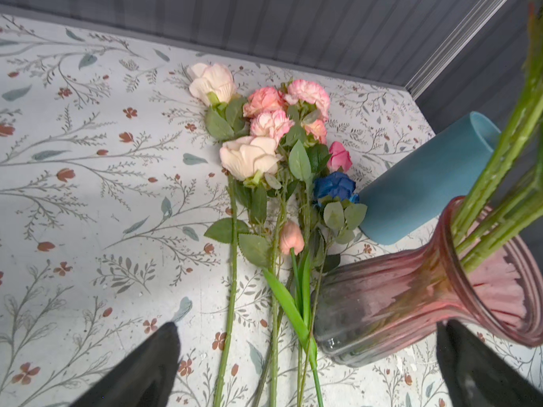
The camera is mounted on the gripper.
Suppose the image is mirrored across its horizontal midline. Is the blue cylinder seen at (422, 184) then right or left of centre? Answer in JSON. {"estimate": "right"}
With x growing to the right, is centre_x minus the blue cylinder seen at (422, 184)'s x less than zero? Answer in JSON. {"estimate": "yes"}
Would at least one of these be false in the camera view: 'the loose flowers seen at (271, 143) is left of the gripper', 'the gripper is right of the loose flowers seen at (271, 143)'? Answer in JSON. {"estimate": "no"}
